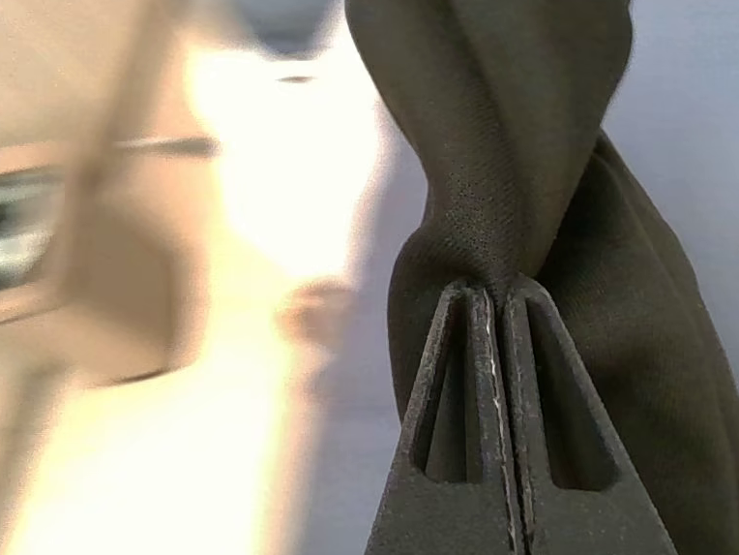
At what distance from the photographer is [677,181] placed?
0.893ft

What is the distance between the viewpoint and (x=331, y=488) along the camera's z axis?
0.894 ft

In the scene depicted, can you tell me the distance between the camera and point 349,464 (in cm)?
27.2

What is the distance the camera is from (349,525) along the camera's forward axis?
25.9 centimetres

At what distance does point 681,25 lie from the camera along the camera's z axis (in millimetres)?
305
